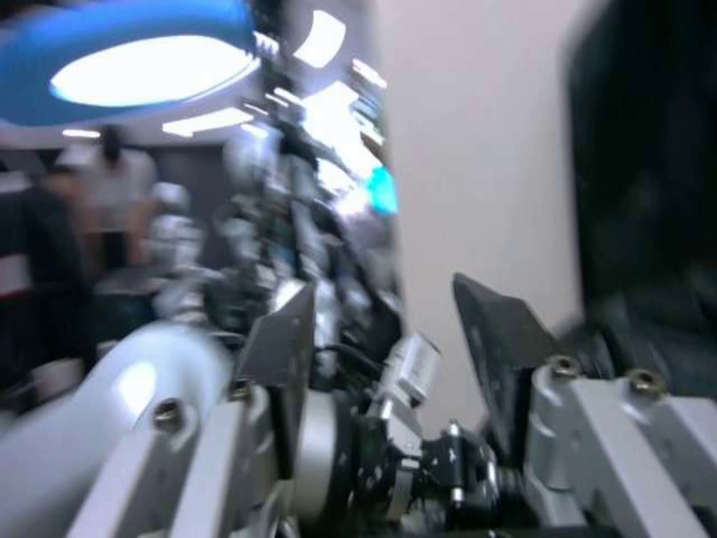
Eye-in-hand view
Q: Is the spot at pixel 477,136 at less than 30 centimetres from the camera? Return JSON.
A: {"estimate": false}
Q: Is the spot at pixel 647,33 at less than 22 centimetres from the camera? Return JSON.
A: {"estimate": false}
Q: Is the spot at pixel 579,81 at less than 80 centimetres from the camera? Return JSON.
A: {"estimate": true}
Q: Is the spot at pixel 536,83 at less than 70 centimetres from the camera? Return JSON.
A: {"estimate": true}
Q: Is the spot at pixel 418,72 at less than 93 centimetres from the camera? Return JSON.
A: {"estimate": true}
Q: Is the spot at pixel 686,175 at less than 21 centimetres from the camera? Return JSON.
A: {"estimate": false}
